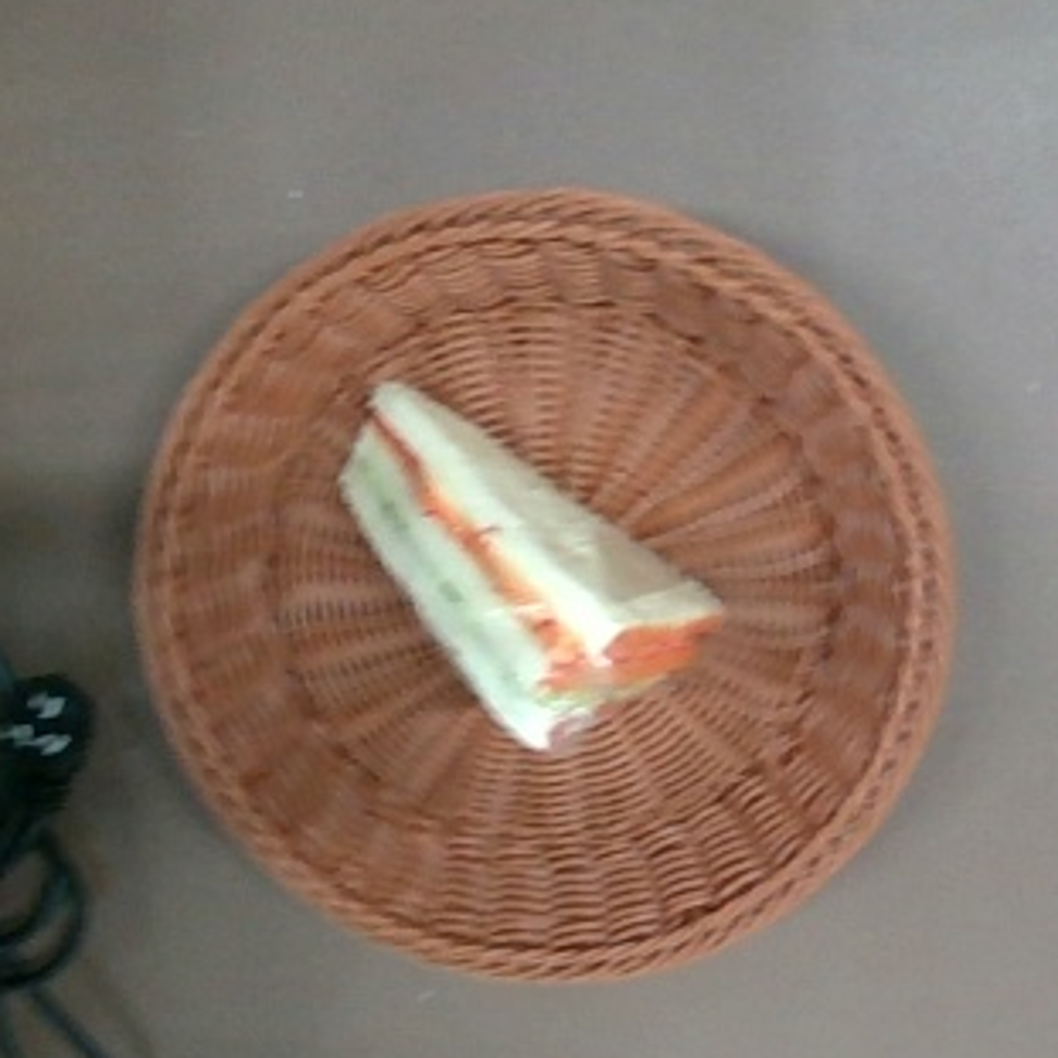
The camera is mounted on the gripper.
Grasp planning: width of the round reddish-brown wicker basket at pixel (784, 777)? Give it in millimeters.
298 millimeters
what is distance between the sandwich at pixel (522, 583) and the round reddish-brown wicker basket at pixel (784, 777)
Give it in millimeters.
139 millimeters
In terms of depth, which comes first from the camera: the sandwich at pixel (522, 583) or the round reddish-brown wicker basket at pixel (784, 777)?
The sandwich
